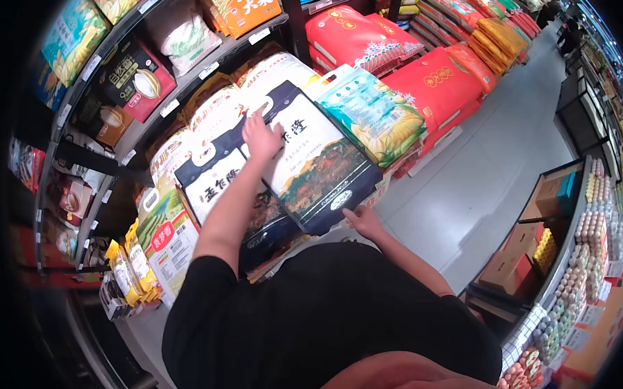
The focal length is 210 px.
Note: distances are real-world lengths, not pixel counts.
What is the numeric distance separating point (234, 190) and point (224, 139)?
37.2cm

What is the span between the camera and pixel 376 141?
2.081ft

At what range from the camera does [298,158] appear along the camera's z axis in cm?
60.8

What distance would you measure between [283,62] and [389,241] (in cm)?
106.4

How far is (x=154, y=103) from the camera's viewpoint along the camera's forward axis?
2.222 feet

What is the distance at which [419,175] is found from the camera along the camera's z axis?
5.034 feet

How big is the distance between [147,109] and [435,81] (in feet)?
4.482

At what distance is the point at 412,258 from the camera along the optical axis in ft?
1.538

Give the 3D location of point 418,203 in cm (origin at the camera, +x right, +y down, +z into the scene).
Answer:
(85.7, 7.4, 154.7)

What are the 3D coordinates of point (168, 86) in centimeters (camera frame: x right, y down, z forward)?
(-63.5, -46.2, 67.0)

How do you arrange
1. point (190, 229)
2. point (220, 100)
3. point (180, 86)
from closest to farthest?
point (190, 229), point (180, 86), point (220, 100)

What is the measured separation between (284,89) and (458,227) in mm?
1665

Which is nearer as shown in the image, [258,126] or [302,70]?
[258,126]

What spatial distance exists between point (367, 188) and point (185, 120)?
3.629 ft

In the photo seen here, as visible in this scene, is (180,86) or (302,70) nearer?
(180,86)

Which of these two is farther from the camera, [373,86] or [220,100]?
[220,100]

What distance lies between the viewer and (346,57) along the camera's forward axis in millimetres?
829

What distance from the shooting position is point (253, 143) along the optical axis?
53.3 cm

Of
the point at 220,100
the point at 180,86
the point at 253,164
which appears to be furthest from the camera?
the point at 220,100

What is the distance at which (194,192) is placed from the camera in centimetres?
65.2

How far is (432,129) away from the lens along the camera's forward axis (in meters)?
0.802

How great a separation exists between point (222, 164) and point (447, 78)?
3.669 ft

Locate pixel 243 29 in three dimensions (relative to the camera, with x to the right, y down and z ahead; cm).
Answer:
(-32.5, -73.2, 68.8)
